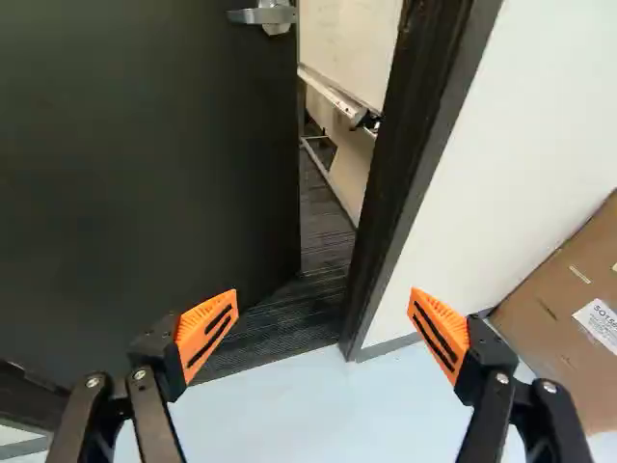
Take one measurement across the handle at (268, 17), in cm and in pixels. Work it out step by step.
Actual span ≈ 14.1 cm
Opposite edges: (228, 17), (295, 17)
Span in the image = 295 - 228 = 67 px
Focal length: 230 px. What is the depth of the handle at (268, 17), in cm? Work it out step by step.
Distance = focal length * actual span / span in the image = 230 * 14.1 / 67 = 48.4 cm
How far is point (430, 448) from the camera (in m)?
0.73
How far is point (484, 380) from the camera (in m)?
0.10
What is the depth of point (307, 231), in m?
1.48
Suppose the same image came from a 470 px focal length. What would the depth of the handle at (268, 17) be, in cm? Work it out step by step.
Distance = focal length * actual span / span in the image = 470 * 14.1 / 67 = 98.9 cm
